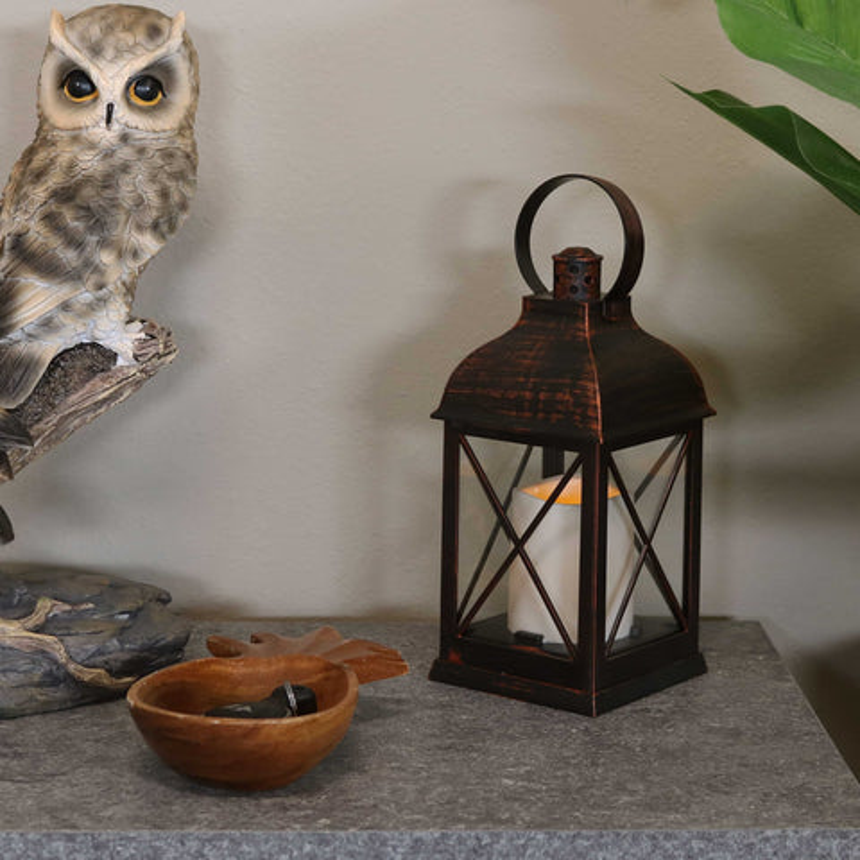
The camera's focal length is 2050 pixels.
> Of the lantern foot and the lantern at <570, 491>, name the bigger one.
The lantern.
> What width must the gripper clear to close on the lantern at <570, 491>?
0.120 meters.
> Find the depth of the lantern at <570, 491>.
0.981 meters.
